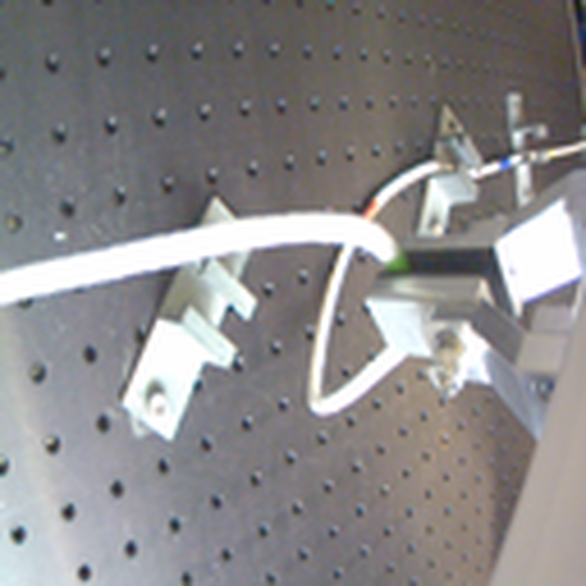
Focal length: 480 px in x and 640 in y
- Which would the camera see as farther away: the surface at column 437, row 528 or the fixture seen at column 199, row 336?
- The surface at column 437, row 528
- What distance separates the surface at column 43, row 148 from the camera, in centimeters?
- 18.6 centimeters
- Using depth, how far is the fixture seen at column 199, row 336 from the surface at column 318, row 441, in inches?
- 4.3 inches
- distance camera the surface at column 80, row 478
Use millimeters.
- 196 millimeters
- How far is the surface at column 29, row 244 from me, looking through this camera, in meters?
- 0.183 meters
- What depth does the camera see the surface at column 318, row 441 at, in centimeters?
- 28.1 centimeters
